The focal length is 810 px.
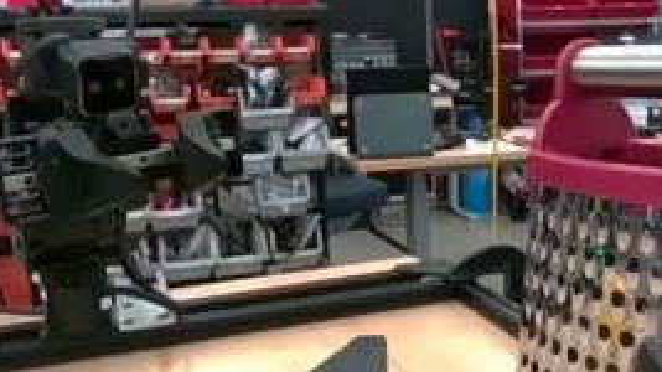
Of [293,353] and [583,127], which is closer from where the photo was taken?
[583,127]

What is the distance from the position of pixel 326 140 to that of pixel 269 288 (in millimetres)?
1541

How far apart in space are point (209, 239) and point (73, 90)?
1.77 metres

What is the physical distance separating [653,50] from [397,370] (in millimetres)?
372

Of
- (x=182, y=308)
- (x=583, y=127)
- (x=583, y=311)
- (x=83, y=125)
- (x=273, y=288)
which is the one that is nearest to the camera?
(x=583, y=311)

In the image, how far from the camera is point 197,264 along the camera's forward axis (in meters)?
2.28

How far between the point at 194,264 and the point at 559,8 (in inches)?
129.85

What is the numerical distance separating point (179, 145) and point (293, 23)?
177.9 cm

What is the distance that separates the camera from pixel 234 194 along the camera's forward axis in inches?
94.10

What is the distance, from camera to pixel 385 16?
16.089 feet

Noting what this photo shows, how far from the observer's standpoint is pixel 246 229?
94.36 inches

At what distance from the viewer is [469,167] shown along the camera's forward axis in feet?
7.75

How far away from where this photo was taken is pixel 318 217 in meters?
2.40

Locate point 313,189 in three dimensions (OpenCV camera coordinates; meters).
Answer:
(-0.044, 0.013, 2.395)

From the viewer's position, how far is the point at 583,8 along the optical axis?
4.77m

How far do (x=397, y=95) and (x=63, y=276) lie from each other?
1.71 m

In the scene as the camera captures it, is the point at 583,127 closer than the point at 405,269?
Yes

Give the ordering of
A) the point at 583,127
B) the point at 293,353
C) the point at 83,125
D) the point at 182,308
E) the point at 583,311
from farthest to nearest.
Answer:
the point at 182,308, the point at 293,353, the point at 83,125, the point at 583,127, the point at 583,311

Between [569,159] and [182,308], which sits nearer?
[569,159]

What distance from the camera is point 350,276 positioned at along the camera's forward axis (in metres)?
0.86

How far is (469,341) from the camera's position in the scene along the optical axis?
0.70m

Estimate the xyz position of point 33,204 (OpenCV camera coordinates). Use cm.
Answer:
(-19.8, 1.3, 56.5)

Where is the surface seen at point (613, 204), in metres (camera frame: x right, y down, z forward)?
(0.126, 0.008, 0.345)
